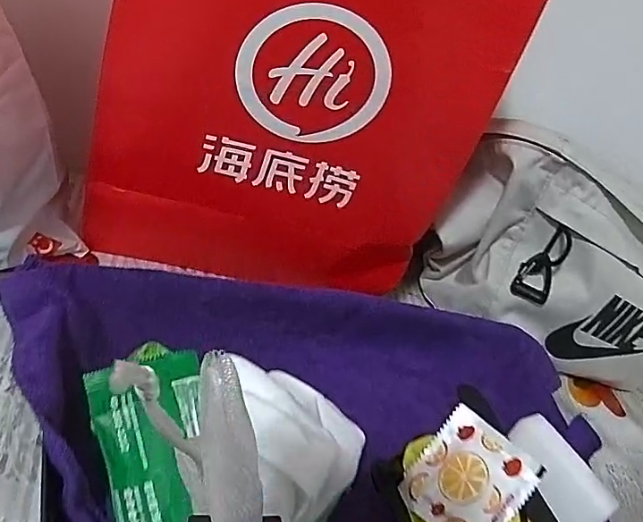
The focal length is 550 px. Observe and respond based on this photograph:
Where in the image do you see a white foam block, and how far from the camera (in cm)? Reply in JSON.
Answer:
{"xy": [567, 479], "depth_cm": 27.8}

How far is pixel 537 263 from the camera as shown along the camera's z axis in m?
0.402

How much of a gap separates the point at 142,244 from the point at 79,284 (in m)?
0.085

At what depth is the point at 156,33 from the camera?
268 millimetres

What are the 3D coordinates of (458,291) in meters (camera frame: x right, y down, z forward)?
(0.108, 0.021, 0.427)

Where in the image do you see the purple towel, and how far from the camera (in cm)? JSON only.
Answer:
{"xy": [330, 327], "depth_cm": 34.7}

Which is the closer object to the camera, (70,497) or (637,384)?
(70,497)

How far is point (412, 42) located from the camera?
289 mm

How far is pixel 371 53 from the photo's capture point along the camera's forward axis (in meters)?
0.290

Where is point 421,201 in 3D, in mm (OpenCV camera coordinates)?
(66, -40, 356)

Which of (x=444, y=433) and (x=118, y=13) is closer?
(x=118, y=13)

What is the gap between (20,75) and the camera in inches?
10.16

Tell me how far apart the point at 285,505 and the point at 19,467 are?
0.414ft

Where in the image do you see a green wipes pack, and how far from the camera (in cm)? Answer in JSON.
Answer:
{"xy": [142, 479], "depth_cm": 20.9}

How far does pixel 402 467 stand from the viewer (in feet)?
0.943

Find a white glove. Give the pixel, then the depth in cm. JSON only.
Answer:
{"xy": [303, 434], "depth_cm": 22.5}

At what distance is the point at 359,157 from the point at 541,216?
0.158m

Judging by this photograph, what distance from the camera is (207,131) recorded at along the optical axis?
1.009 feet

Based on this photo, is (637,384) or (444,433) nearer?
(444,433)

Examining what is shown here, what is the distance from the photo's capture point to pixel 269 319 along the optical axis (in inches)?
12.87

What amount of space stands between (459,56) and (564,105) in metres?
0.231

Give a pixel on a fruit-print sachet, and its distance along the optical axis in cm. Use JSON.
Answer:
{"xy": [469, 479], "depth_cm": 26.8}

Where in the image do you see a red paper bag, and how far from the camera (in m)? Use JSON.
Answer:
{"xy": [303, 68], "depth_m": 0.291}
